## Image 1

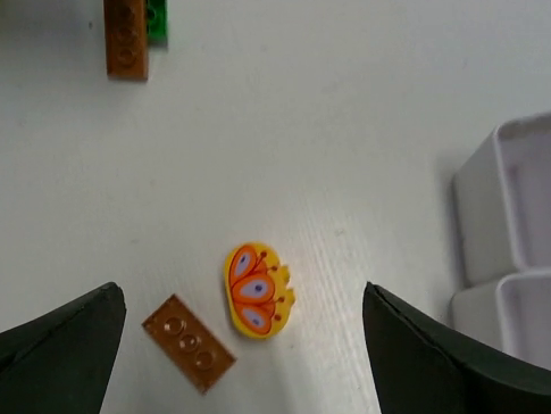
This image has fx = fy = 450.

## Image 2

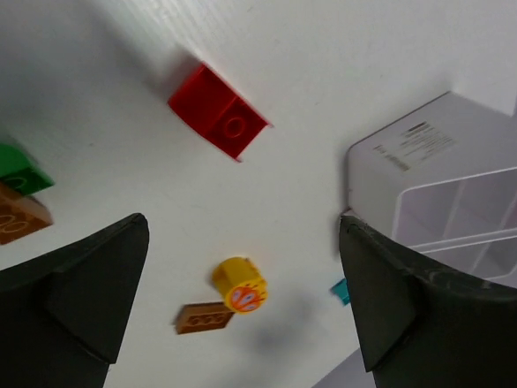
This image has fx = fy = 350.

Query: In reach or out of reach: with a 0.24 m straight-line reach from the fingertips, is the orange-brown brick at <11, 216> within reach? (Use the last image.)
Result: yep
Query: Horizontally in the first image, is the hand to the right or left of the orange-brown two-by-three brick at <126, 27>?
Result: right
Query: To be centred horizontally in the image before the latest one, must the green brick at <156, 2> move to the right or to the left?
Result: right
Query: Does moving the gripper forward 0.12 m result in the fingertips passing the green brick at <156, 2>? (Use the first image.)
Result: nope
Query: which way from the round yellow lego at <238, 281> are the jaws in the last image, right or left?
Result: right
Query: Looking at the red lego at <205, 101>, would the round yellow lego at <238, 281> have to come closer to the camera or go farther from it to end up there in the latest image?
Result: closer
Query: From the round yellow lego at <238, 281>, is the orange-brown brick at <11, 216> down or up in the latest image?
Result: up
